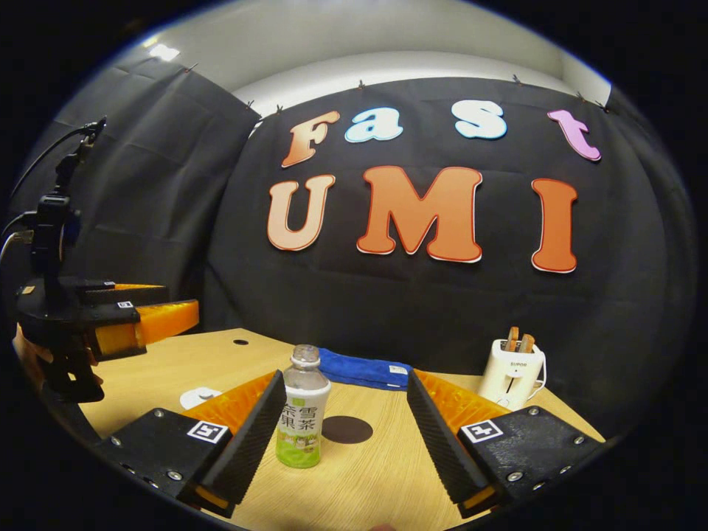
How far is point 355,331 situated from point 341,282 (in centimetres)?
16.3

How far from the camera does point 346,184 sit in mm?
690

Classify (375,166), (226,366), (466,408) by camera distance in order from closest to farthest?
1. (466,408)
2. (226,366)
3. (375,166)

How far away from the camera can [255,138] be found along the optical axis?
3.116 ft

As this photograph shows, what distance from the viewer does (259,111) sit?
1.071 meters

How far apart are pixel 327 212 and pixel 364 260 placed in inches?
8.29

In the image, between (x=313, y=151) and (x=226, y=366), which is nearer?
(x=226, y=366)

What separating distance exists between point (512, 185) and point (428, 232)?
0.292 metres

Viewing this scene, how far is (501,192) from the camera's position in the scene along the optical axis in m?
0.505

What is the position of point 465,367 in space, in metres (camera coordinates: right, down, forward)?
(0.302, 0.306, 0.524)

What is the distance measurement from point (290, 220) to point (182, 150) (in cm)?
68.9

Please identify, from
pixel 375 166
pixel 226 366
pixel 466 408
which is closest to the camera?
pixel 466 408

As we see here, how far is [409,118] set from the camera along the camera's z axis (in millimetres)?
649

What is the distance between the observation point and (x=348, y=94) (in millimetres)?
783

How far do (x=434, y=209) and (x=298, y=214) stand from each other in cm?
42.6

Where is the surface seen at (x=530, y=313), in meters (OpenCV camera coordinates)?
(0.442, 0.132, 0.454)

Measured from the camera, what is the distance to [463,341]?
1.736ft

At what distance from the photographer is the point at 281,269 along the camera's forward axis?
742 millimetres

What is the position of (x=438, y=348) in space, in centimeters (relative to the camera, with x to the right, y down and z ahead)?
(22.3, 24.4, 55.4)

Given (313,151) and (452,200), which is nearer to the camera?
(452,200)

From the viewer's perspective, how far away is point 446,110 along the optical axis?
600 mm

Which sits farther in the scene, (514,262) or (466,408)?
(514,262)

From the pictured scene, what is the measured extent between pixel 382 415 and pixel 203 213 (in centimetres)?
100.6
